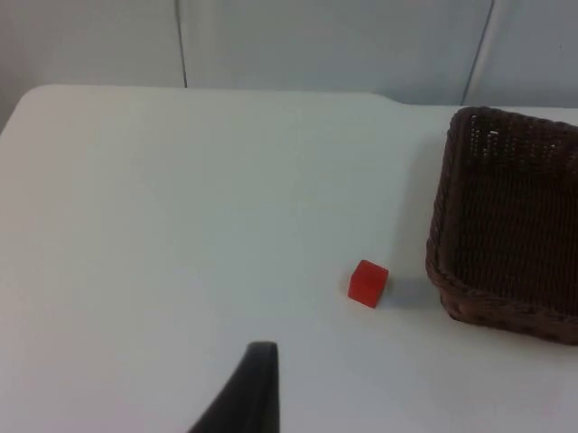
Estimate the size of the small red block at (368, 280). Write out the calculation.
True size ≈ 4.0 cm
Opposite edges: (358, 302), (376, 264)
Apparent size = √((376 − 358)² + (302 − 264)²) = 42 px
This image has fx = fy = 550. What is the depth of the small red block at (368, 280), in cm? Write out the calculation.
Distance = focal length × true size / apparent size = 550 × 4.0 / 42 = 52.4 cm
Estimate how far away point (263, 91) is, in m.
0.785
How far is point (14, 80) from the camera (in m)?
0.760
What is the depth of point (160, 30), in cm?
71.2
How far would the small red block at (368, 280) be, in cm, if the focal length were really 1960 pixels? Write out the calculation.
Distance = focal length × true size / apparent size = 1960 × 4.0 / 42 = 186.7 cm
